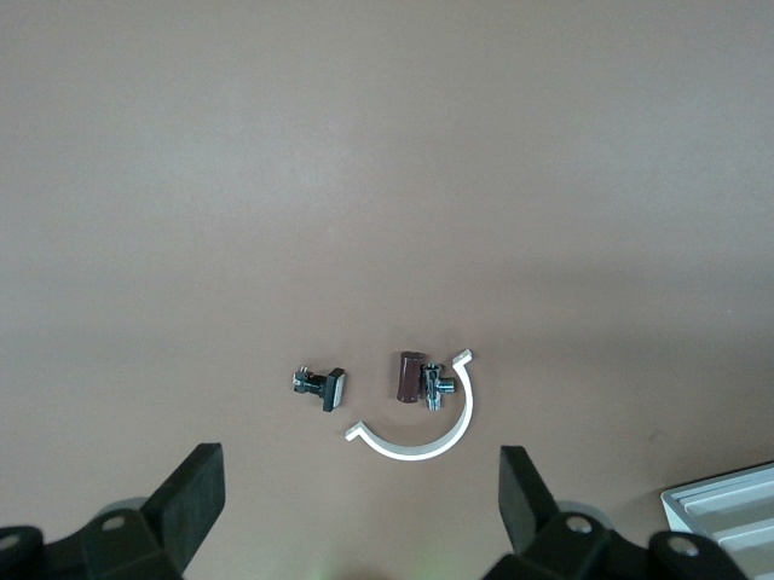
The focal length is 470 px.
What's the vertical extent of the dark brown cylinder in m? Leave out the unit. 0.026
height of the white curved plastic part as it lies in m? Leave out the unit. 0.023
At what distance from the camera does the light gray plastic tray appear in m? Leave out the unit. 0.574
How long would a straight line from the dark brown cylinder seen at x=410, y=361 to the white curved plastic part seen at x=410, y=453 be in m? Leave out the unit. 0.131
